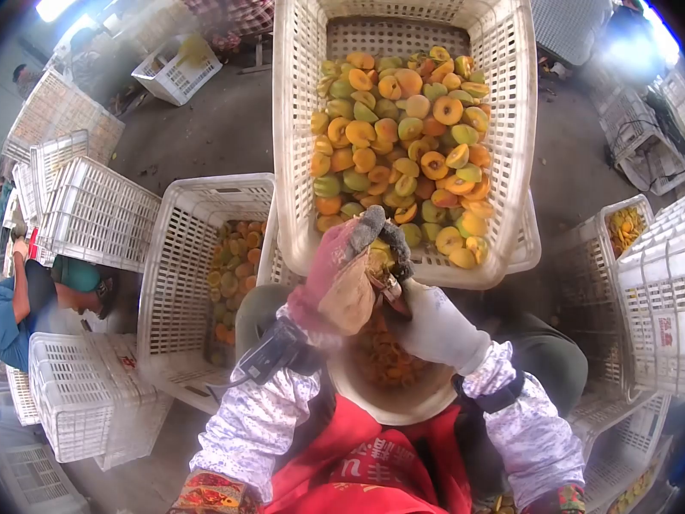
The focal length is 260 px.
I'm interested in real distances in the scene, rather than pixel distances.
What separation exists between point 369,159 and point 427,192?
0.391 feet

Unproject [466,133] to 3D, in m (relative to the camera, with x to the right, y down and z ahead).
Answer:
(0.198, -0.201, 0.359)

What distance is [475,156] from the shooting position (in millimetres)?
378

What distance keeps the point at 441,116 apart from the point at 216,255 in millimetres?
720

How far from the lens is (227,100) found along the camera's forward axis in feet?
3.057

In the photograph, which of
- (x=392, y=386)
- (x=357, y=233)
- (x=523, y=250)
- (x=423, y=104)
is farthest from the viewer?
(x=392, y=386)

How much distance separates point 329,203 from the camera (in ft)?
1.658

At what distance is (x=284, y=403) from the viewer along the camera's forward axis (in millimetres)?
260

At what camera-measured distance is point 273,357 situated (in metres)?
0.220

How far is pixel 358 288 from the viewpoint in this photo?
248mm

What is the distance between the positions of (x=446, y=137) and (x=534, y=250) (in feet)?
0.881

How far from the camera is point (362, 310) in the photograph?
0.255 m

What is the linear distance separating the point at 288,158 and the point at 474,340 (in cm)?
32.5

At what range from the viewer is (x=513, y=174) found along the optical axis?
0.310 metres

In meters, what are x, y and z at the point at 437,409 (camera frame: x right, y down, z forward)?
(0.174, 0.276, 0.401)

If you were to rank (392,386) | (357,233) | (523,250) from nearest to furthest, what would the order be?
(357,233), (523,250), (392,386)

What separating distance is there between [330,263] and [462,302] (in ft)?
1.758

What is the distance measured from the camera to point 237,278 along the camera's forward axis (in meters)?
0.700

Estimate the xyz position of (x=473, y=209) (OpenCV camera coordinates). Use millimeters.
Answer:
(213, -79, 388)

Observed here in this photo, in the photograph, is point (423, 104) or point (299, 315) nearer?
point (299, 315)

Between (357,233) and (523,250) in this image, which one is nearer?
(357,233)

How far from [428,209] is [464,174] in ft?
0.308
